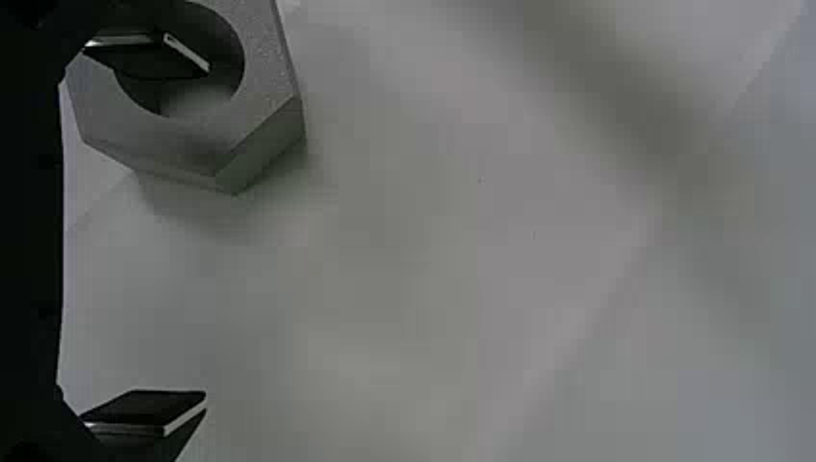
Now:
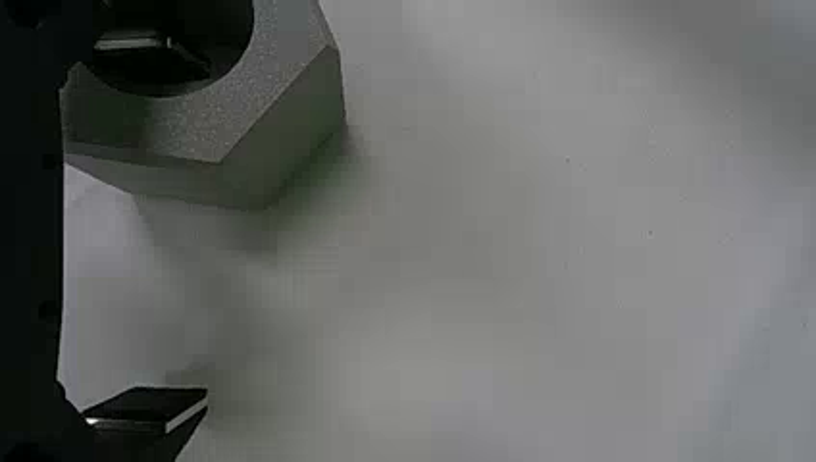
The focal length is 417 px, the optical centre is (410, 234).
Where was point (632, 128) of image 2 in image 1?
[526, 150]
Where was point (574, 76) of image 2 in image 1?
[487, 106]
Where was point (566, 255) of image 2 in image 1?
[469, 243]
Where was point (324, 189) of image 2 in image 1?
[289, 184]
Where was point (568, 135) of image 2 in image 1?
[478, 153]
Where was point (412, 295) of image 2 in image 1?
[353, 268]
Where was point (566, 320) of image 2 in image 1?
[464, 290]
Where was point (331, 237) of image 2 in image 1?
[294, 222]
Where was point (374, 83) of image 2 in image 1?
[331, 102]
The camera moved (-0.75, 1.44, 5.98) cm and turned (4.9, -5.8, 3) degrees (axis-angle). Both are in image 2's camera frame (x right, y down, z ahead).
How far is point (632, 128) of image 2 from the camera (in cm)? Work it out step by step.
Same point in image 1: (526, 150)
Lens distortion: small
With the camera's turn undone = (526, 150) rotated by (-4.9, 5.8, -3) degrees = (567, 177)
Parallax in x = 567 - 632 = -65 px
Pixels from centre = 567 - 410 = 157 px
Depth = (focal length * move right - pixels from centre * move ahead) / parallax = (417 * (-0.75) - 157 * 5.98) / (-65) = (-312.75 - 938.86) / (-65) = -1251.61 / (-65) = 19.3 cm
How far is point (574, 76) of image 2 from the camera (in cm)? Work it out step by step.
Same point in image 1: (487, 106)
Lens distortion: small
With the camera's turn undone = (487, 106) rotated by (-4.9, 5.8, -3) degrees = (523, 137)
Parallax in y = 137 - 76 = 61 px
Pixels from centre = 137 - 234 = -97 px
Depth = (focal length * move down - pixels from centre * move ahead) / parallax = (417 * 1.44 - (-97) * 5.98) / 61 = (600.48 - (-580.06)) / 61 = 1180.54 / 61 = 19.4 cm
